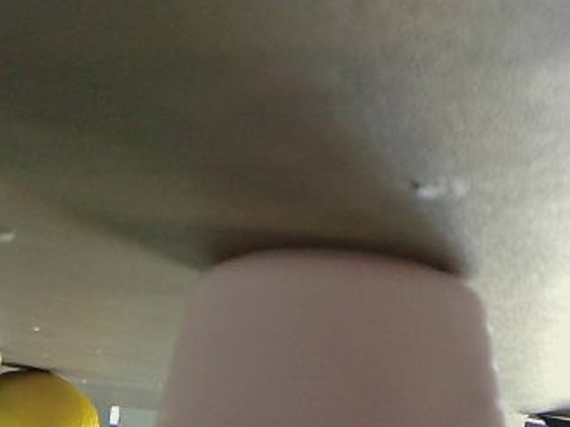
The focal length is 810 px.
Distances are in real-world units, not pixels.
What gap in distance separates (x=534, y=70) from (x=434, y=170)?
0.029 m

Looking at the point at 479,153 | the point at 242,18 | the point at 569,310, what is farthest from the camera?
the point at 569,310

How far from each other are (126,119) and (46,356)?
0.335 metres

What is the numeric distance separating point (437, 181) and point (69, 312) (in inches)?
6.73

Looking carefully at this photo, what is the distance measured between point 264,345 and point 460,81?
0.067 m

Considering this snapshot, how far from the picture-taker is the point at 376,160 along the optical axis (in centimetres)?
9.8

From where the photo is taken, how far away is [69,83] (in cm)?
8.4

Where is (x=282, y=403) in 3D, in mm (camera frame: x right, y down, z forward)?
(0, 28, 125)

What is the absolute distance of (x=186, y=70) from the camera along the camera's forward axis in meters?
0.079

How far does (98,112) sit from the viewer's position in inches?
3.62

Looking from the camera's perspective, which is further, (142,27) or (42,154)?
(42,154)

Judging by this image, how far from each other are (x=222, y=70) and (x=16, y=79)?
2.3 cm

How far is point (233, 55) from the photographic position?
75 millimetres

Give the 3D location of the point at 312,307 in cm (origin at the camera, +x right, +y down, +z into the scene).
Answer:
(0.4, 1.5, 13.2)

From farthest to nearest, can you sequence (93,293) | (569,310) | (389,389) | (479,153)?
(93,293), (569,310), (389,389), (479,153)

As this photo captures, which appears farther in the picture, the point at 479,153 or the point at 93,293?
the point at 93,293

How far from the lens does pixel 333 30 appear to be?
6.9cm

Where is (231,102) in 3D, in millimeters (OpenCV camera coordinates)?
(-6, -12, 86)

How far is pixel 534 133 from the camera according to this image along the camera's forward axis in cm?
8.6

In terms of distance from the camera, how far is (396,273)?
138mm

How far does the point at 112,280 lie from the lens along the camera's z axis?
0.626ft

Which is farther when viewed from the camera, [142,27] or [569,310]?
[569,310]
